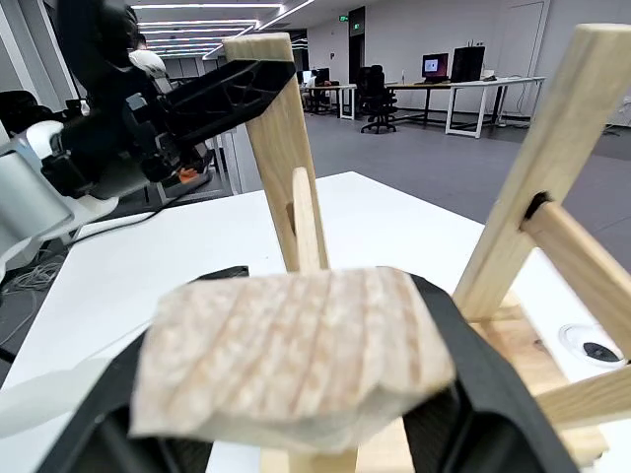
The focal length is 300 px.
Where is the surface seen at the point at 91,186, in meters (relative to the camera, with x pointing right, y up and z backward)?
(-0.133, 0.040, -0.179)

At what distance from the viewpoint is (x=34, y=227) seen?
18.0cm

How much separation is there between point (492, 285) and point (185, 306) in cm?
24.4

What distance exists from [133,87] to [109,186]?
0.061 m

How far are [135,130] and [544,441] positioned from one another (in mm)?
200

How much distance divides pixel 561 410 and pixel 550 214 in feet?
0.367

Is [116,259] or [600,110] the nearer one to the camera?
[600,110]

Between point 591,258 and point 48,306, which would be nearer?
point 591,258

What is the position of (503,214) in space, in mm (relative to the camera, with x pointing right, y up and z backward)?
(123, 26, -196)

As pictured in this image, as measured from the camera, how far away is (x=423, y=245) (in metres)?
0.485

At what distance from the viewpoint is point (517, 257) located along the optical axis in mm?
222

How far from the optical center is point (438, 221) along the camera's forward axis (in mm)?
556

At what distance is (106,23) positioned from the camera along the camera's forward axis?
0.149 m

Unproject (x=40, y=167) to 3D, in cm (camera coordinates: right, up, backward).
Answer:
(-15.7, 5.0, -17.1)

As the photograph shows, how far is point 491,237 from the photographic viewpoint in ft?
0.683

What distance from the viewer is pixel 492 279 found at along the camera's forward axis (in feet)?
0.766

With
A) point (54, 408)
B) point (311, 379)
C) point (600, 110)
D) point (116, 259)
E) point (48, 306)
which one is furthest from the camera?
point (116, 259)

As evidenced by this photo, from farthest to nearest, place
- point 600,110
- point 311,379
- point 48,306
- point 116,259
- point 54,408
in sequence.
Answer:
point 116,259 → point 48,306 → point 54,408 → point 600,110 → point 311,379

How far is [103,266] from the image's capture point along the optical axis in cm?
48.7

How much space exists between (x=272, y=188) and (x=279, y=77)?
0.215ft

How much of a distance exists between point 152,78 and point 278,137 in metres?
0.075

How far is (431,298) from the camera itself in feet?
0.228

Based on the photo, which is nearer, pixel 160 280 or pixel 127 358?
pixel 127 358
